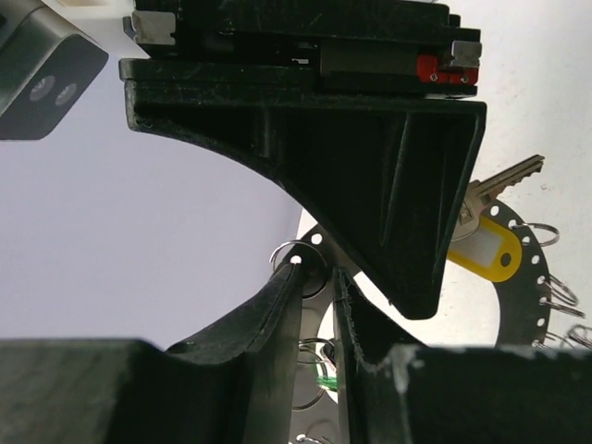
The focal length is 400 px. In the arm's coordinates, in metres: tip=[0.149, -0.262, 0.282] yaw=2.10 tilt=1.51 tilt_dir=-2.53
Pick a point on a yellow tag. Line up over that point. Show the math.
Yellow tag: pixel (487, 252)
Where the gripper would land: (320, 273)
Offset right in the image ≈ 0.037 m
Offset up in the image ≈ 0.010 m
Image right, in the arm's axes = (cos(yaw), sin(yaw)) = (cos(2.10), sin(2.10)) = (-0.505, 0.863)
Image up, in the arm's axes = (-sin(yaw), cos(yaw)) = (-0.863, -0.505)
Move = offset right · image right + offset up · image up = 0.037 · (-0.505, 0.863) + 0.010 · (-0.863, -0.505) = (-0.027, 0.027) m
New position = tip + move = (0.149, -0.262) + (-0.027, 0.027) = (0.122, -0.235) m
Distance to move = √((-0.027)² + 0.027²) = 0.038 m
Already lined up (within 0.02 m)? 0.038 ≥ 0.02, so no
